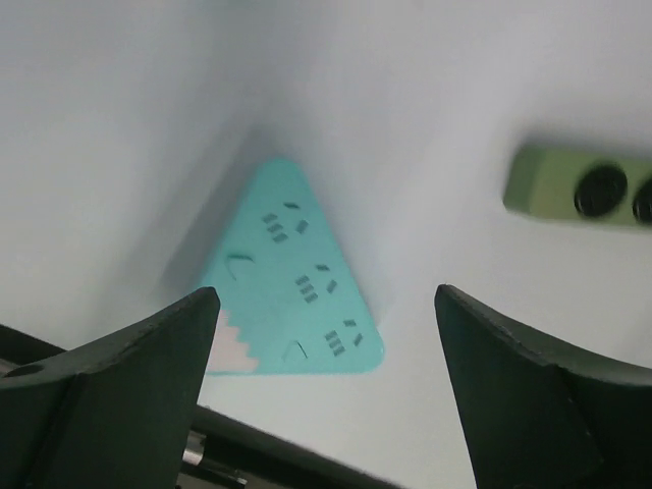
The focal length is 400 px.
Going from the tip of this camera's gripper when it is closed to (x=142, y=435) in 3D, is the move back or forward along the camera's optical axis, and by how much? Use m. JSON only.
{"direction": "back", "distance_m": 0.060}

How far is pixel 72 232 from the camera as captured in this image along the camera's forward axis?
0.242m

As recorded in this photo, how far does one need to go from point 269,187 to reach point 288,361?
0.349 ft

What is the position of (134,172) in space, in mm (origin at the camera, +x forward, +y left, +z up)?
(237, 113, 40)

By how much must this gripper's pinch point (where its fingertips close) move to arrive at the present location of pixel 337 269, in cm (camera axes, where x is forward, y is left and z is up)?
(9.1, -0.9, 0.1)

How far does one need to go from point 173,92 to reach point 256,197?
0.255ft

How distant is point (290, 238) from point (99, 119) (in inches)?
5.02

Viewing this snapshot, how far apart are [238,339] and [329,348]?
0.057 meters

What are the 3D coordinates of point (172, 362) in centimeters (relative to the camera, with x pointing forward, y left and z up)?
(10.6, 4.1, -3.2)

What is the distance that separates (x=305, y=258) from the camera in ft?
0.766

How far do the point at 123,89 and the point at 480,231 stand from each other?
241 millimetres

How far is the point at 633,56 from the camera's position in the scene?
0.845 ft

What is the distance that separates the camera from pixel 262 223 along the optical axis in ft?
0.733

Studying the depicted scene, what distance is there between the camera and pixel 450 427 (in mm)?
325

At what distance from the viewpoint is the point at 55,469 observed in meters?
0.065

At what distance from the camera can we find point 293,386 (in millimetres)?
294

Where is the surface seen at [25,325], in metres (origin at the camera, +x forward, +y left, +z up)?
(0.255, 0.193, -0.055)

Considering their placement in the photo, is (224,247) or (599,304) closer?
(224,247)

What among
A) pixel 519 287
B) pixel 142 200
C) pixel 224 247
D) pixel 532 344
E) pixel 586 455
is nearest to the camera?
pixel 586 455

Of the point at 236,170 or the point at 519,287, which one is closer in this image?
the point at 236,170

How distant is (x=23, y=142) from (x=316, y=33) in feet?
0.579

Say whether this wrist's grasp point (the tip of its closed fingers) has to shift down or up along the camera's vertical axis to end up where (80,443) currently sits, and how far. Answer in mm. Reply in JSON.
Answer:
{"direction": "down", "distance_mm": 17}

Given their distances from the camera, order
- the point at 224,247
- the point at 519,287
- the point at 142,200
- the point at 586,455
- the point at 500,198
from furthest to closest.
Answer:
the point at 519,287 > the point at 500,198 > the point at 142,200 > the point at 224,247 > the point at 586,455

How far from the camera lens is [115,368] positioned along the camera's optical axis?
7.8 centimetres

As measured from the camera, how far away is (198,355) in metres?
0.127

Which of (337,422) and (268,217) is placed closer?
(268,217)

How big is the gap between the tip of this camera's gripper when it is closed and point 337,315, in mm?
101
